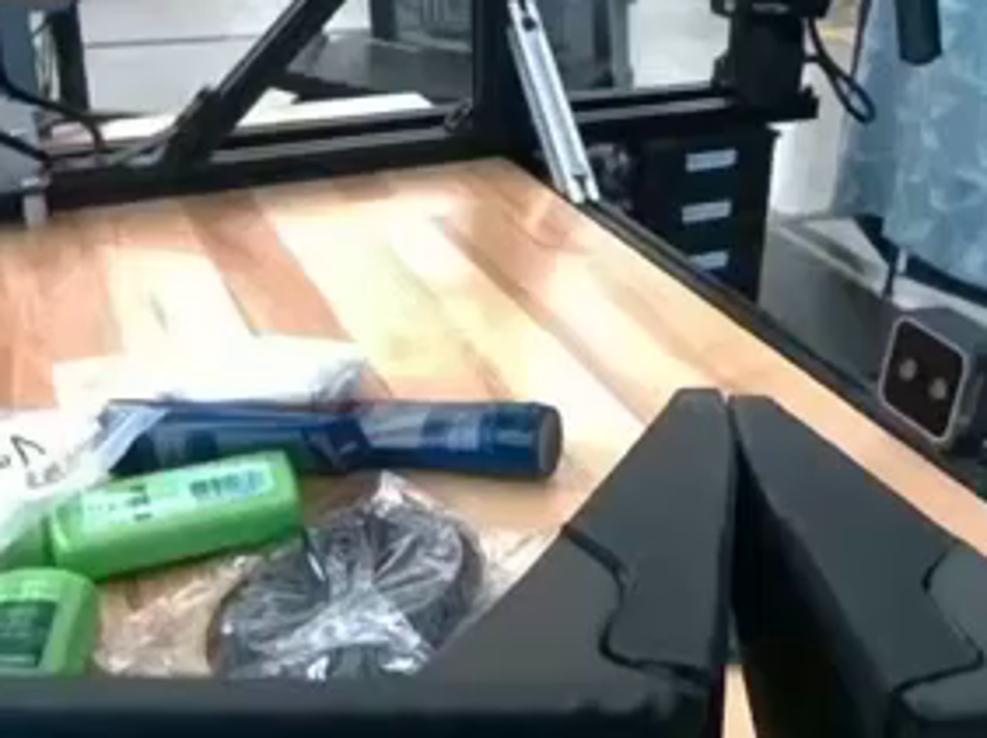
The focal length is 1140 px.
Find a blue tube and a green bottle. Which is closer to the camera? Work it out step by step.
Blue tube: at (484, 438), depth ≈ 44.2 cm
Green bottle: at (204, 508), depth ≈ 38.8 cm
Comparison: 38.8 < 44.2
Closer: green bottle
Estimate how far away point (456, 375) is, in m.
0.52
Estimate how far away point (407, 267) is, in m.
0.64
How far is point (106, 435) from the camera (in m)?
0.42
